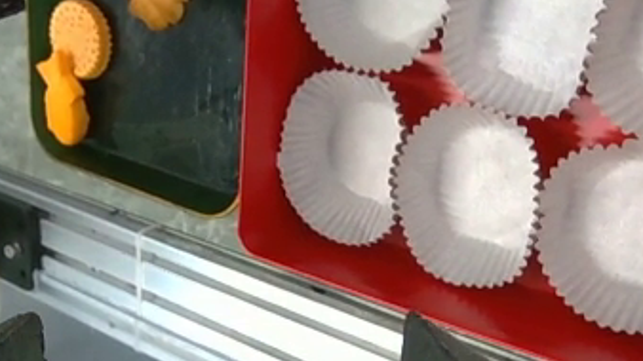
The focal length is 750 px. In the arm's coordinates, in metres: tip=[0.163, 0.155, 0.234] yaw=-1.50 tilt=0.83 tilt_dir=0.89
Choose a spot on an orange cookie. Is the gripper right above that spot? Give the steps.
Orange cookie: pixel (80, 29)
Going straight down, the gripper lands at: (563, 142)
Gap right in the image ≈ -0.285 m
Gap up in the image ≈ 0.032 m
Image right, in the arm's axes = (cos(yaw), sin(yaw)) = (cos(-1.50), sin(-1.50)) = (0.071, -0.997)
Image up, in the arm's axes = (-sin(yaw), cos(yaw)) = (0.997, 0.071)
Move = gap right × image right + gap up × image up = -0.285 × (0.071, -0.997) + 0.032 × (0.997, 0.071) = (0.012, 0.286) m
New position = tip + move = (0.163, 0.155) + (0.012, 0.286) = (0.175, 0.441) m
Distance to move = √(0.012² + 0.286²) = 0.286 m
Lined up (within 0.02 m)? 0.286 ≥ 0.02, so no
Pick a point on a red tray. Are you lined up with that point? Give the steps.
Red tray: pixel (524, 318)
Going straight down, the gripper lands at: (563, 142)
Gap right in the image ≈ 0.001 m
Gap up in the image ≈ -0.070 m
Image right, in the arm's axes = (cos(yaw), sin(yaw)) = (cos(-1.50), sin(-1.50)) = (0.071, -0.997)
Image up, in the arm's axes = (-sin(yaw), cos(yaw)) = (0.997, 0.071)
Move = gap right × image right + gap up × image up = 0.001 × (0.071, -0.997) + (-0.070) × (0.997, 0.071) = (-0.070, -0.006) m
New position = tip + move = (0.163, 0.155) + (-0.070, -0.006) = (0.093, 0.149) m
Distance to move = √((-0.070)² + (-0.006)²) = 0.070 m
Lined up (within 0.02 m)? 0.070 ≥ 0.02, so no
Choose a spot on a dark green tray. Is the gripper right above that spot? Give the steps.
Dark green tray: pixel (164, 109)
Going straight down, the gripper lands at: (563, 142)
Gap right in the image ≈ -0.231 m
Gap up in the image ≈ -0.013 m (measured parallel to the ground, though from here the point appears above the landing spot)
Image right, in the arm's axes = (cos(yaw), sin(yaw)) = (cos(-1.50), sin(-1.50)) = (0.071, -0.997)
Image up, in the arm's axes = (-sin(yaw), cos(yaw)) = (0.997, 0.071)
Move = gap right × image right + gap up × image up = -0.231 × (0.071, -0.997) + (-0.013) × (0.997, 0.071) = (-0.029, 0.229) m
New position = tip + move = (0.163, 0.155) + (-0.029, 0.229) = (0.134, 0.384) m
Distance to move = √((-0.029)² + 0.229²) = 0.231 m
Lined up (within 0.02 m)? 0.231 ≥ 0.02, so no
